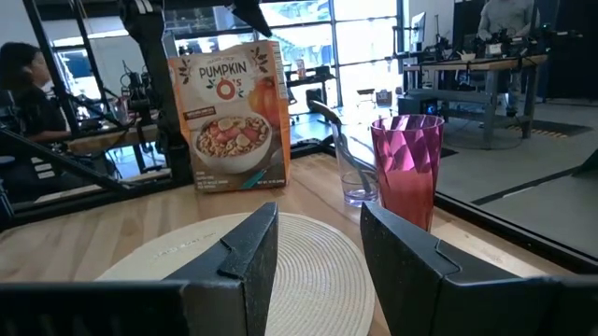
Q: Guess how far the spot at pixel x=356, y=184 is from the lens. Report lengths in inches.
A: ~20.1 in
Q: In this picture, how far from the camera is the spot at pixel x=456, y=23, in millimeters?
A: ~4438 mm
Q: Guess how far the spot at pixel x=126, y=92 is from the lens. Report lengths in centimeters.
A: ~203.4 cm
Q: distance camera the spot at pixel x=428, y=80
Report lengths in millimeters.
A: ~3767 mm
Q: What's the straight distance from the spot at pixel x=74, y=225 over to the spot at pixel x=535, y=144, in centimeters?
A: ~369.9 cm
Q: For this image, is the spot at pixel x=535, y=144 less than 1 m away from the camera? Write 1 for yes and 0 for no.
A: 0
